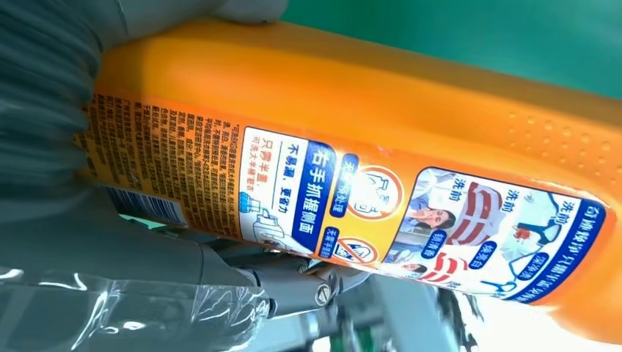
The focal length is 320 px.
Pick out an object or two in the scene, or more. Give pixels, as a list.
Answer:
- bottle (351, 184)

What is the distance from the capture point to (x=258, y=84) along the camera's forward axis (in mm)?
82

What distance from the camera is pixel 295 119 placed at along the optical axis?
82 millimetres

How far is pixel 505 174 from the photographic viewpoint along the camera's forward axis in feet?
0.261

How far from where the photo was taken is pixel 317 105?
81 mm

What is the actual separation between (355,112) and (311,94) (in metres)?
0.012

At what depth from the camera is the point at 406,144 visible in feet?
0.262

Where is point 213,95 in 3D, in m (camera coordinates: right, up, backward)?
(-0.026, 0.022, -0.084)

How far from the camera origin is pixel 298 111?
8.2 centimetres

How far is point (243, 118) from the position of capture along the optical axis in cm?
8.4

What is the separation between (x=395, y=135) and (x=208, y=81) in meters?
0.051

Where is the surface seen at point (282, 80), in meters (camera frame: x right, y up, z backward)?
(-0.007, 0.026, -0.082)

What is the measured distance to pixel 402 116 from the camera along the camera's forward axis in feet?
0.261
